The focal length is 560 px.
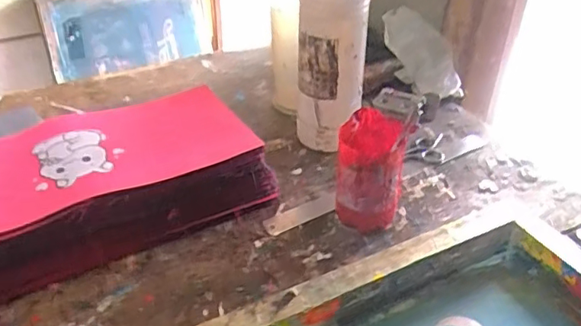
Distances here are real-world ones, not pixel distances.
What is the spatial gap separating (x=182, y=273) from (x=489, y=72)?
499 mm

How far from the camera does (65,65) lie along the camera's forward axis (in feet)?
5.056

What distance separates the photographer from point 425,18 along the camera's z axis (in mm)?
780

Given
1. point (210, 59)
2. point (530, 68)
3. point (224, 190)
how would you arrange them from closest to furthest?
point (224, 190)
point (530, 68)
point (210, 59)

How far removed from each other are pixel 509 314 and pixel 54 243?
42.8 cm

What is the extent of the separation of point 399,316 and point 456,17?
1.410 feet

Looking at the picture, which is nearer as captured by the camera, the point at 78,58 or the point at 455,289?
the point at 455,289

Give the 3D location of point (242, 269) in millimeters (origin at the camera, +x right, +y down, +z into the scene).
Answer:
(-48, 107, 559)

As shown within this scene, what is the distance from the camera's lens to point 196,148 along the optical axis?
58.0 cm

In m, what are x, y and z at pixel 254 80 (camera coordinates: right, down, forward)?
(-0.056, -0.129, 0.867)

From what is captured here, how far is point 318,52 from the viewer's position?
0.616 metres

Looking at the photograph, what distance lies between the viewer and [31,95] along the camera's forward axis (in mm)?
856

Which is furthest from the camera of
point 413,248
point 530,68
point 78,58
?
point 78,58

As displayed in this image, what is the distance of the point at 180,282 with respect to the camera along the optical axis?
54.0 centimetres

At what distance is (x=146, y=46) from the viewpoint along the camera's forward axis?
1.432 metres

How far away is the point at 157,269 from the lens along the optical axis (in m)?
0.557

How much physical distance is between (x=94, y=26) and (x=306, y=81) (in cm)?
84.3

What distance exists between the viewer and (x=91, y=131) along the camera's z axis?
0.603 meters

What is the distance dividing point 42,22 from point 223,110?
0.951 meters

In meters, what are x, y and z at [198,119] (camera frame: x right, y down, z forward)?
(-0.104, -0.049, 0.628)

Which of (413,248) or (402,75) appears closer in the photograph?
(413,248)

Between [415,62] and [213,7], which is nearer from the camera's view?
[415,62]

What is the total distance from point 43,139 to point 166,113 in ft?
0.438
